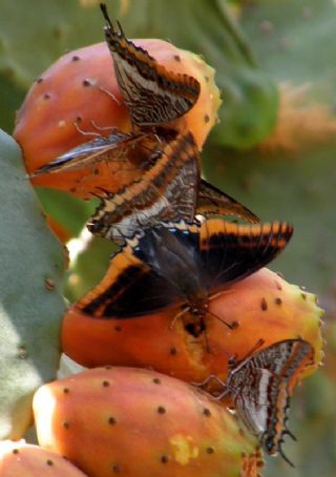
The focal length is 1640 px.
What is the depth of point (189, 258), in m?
0.518
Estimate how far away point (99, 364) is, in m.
0.528
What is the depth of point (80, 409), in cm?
49.9
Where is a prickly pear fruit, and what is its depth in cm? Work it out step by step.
Location: (205, 351)
Edges: (64, 351), (320, 311)
Span in pixels = √((320 − 64)² + (351 − 311)²) = 259 px
Actual span ≈ 8.3 cm
Distance from the camera = focal length × actual span ÷ span in pixels = 1640 × 8.3 ÷ 259 = 52.6 cm
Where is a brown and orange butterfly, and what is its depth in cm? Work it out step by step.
Location: (182, 267)
Edges: (77, 305), (291, 229)
Span in pixels = √((291 − 77)² + (305 − 229)²) = 227 px
Actual span ≈ 7.1 cm
Distance from the camera = focal length × actual span ÷ span in pixels = 1640 × 7.1 ÷ 227 = 51.3 cm
